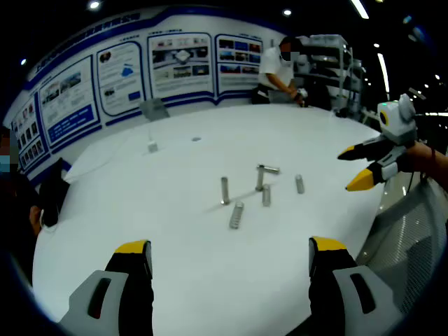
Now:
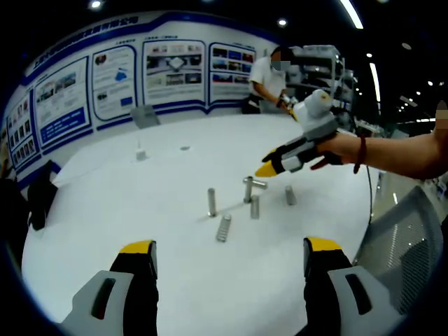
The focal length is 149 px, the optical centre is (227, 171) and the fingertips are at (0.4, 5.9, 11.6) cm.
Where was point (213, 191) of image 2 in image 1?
[226, 179]
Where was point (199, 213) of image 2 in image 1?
[211, 202]
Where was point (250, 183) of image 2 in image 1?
[261, 171]
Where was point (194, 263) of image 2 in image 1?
[207, 251]
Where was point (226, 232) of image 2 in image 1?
[238, 220]
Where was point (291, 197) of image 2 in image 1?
[301, 186]
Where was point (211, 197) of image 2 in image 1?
[223, 185]
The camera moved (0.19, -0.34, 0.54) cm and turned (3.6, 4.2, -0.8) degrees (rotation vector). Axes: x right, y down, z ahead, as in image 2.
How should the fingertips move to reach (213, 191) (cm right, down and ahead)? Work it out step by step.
Same point in image 1: (226, 179)
Lens distortion: small
Without the rotation = (226, 179) rotated by (-3.6, -4.2, 0.8) degrees = (215, 188)
Parallax in y = 188 − 191 = -3 px, too small to triangulate
Estimated depth ≈ 24.3 cm
Right of the camera = (x − centre x) × depth / focal length = (213 − 227) × 24.3 / 149 = -2.3 cm
Down from the camera = (y − centre y) × depth / focal length = (191 − 171) × 24.3 / 149 = 3.3 cm
Offset = (right, down, depth) − fingertips = (-2.3, 3.3, 24.3) − (0.4, 5.9, 11.6) = (-2.7, -2.6, 12.7) cm
Between the fingers? no
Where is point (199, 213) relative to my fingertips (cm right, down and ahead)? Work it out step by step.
Same point in image 1: (211, 202)
Lens distortion: small
Without the rotation = (211, 202) rotated by (-3.6, -4.2, 0.8) degrees = (199, 212)
Parallax in y = 212 − 213 = -1 px, too small to triangulate
Estimated depth ≈ 27.2 cm
Right of the camera ≈ -5.2 cm
Down from the camera ≈ 8.0 cm
Offset = (right, down, depth) − fingertips = (-5.2, 8.0, 27.2) − (0.4, 5.9, 11.6) = (-5.6, 2.1, 15.6) cm
Between the fingers? no
